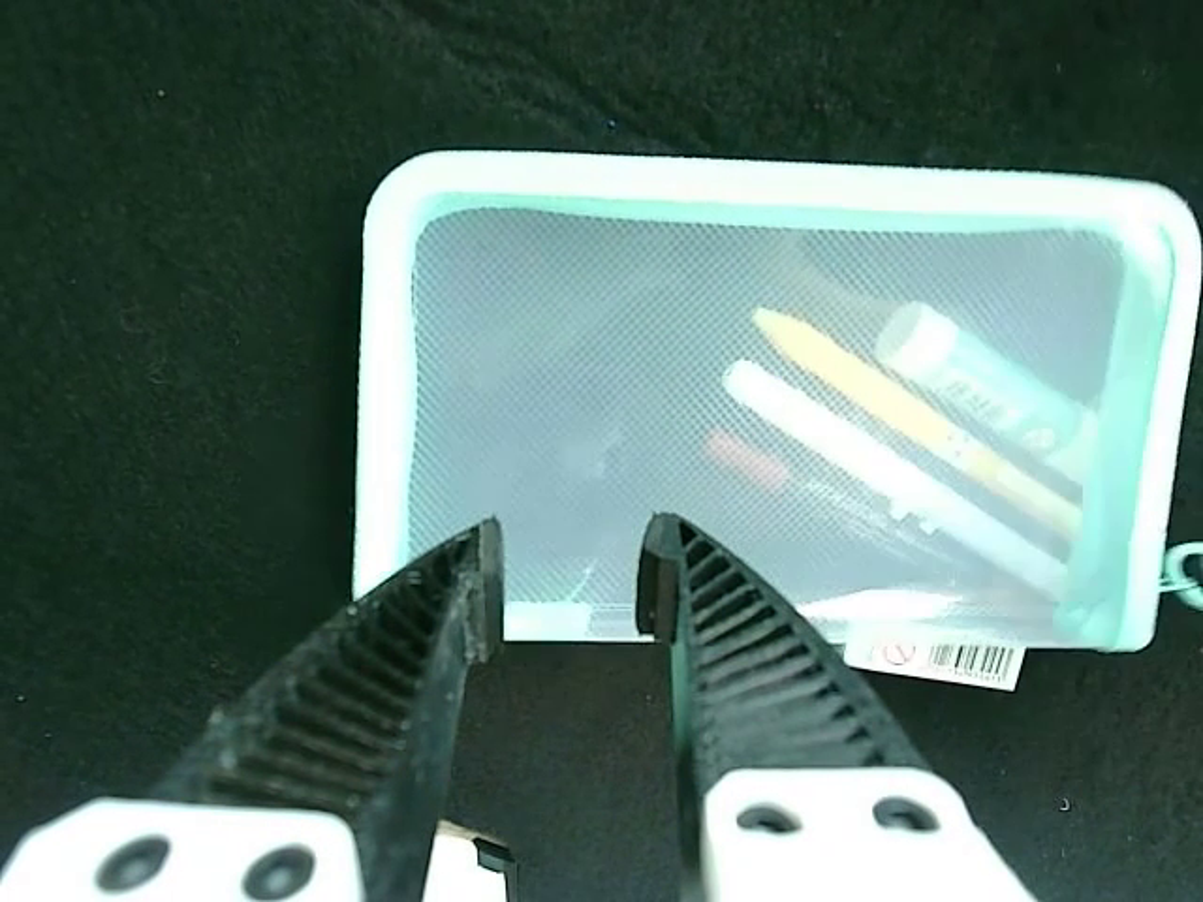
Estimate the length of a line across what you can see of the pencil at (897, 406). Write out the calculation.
Real size ≈ 10.3 cm
Endpoints: (754, 313), (1080, 525)
Size in pixels = sqrt((1080 - 754)^2 + (525 - 313)^2) = 389 px
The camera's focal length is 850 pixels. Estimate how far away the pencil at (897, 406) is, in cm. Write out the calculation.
Distance = focal length * real size / size in pixels = 850 * 10.3 / 389 = 22.5 cm
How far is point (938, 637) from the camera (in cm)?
22.6
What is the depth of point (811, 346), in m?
0.23
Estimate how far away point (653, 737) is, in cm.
24.7
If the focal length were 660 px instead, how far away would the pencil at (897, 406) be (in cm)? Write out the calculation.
Distance = focal length * real size / size in pixels = 660 * 10.3 / 389 = 17.5 cm
